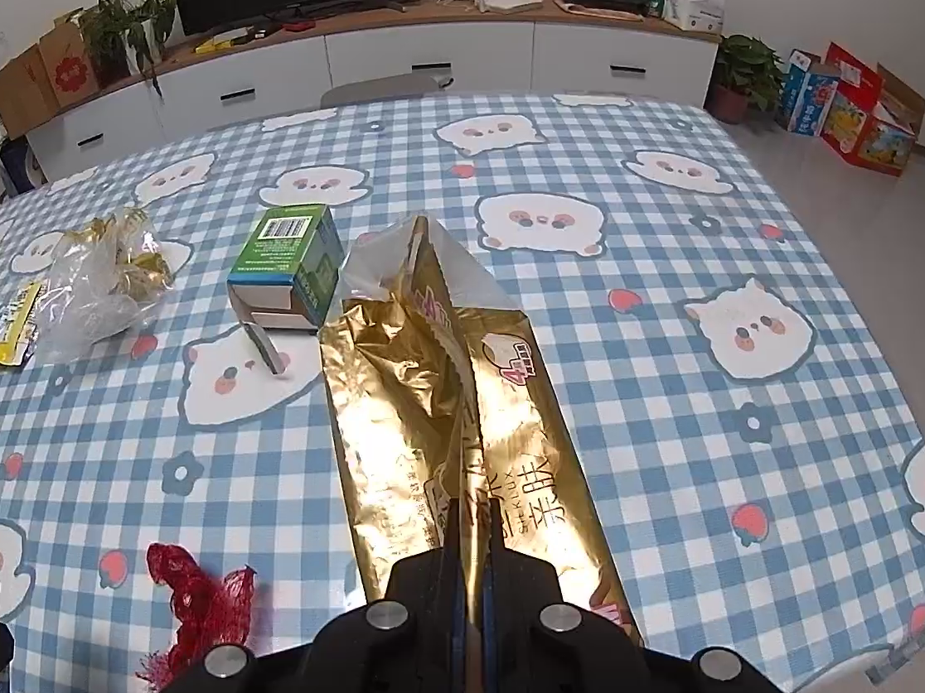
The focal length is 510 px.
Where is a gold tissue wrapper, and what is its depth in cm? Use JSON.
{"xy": [444, 406], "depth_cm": 13.8}
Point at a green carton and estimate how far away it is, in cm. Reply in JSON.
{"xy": [283, 275], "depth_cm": 27.9}
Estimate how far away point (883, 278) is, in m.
1.082
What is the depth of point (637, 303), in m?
0.331
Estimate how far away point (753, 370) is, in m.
0.300
